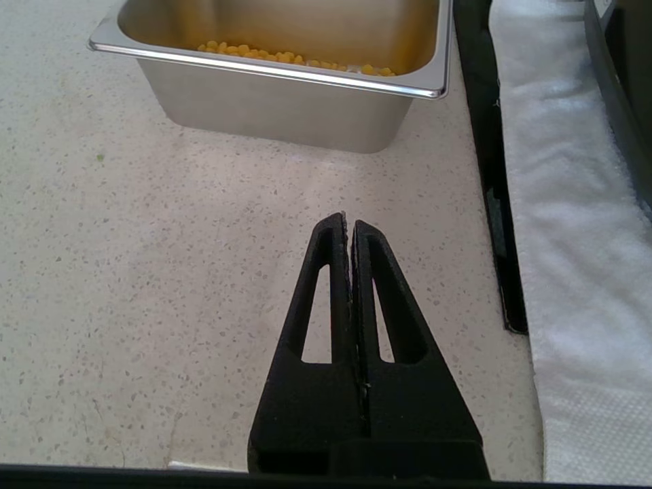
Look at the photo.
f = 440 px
point (x=276, y=309) range from camera:
30.6 cm
nearest to cam (the counter at (x=35, y=238)|point (x=161, y=122)):
the counter at (x=35, y=238)
point (x=109, y=272) camera range:
31.0 cm
depth at point (x=159, y=380):
27.4 cm
